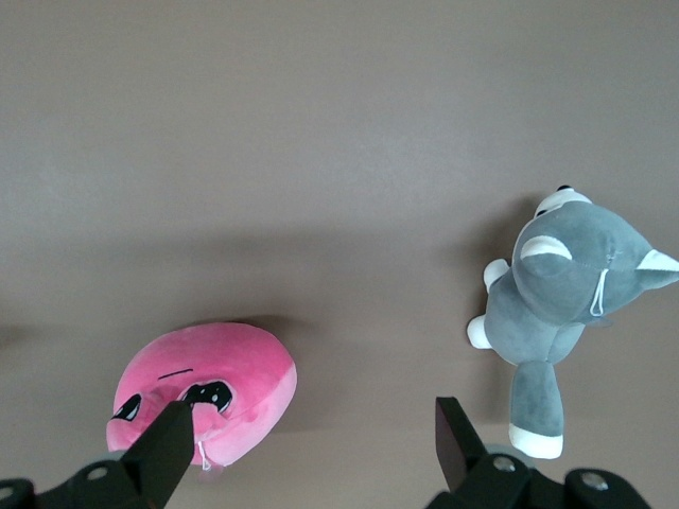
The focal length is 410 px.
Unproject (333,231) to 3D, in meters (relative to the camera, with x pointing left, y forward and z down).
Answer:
(0.010, 0.494, -0.029)

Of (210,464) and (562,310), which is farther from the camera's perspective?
(210,464)

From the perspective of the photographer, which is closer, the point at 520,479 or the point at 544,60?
the point at 520,479

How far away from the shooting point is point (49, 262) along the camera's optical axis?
0.497 meters

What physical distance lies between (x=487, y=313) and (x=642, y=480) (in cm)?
33.6

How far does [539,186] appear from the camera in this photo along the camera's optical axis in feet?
1.594

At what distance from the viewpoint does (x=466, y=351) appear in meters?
0.516

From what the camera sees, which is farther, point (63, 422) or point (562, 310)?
point (63, 422)

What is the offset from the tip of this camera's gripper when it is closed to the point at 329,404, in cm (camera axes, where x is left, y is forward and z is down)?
(0.5, 36.2, 13.1)

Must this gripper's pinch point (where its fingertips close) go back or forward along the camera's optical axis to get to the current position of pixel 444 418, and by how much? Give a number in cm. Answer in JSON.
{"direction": "back", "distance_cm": 2.9}

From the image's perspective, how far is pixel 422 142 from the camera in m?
0.479

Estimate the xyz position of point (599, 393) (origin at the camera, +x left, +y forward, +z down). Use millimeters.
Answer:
(-333, 525, 178)

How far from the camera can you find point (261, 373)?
0.409 m

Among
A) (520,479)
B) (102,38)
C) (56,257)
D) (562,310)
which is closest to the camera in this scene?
(520,479)

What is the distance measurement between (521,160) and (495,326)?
0.197m

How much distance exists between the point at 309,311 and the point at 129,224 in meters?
0.240

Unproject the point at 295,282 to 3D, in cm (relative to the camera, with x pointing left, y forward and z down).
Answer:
(5.7, 50.3, 3.2)

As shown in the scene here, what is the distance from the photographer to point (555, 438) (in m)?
0.408

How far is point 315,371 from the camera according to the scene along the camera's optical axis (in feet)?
1.704

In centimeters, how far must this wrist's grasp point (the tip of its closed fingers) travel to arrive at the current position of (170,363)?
28.1

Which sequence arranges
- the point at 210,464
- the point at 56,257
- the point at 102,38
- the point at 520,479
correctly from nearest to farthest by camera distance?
1. the point at 520,479
2. the point at 210,464
3. the point at 102,38
4. the point at 56,257

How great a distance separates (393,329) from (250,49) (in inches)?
14.54

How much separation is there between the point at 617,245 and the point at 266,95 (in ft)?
1.268

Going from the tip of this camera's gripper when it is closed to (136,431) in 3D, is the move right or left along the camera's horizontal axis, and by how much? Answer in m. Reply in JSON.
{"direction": "left", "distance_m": 0.154}

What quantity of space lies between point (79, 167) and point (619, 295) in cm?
58.6

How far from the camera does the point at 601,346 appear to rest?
0.515 metres

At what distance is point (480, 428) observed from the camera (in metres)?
0.531
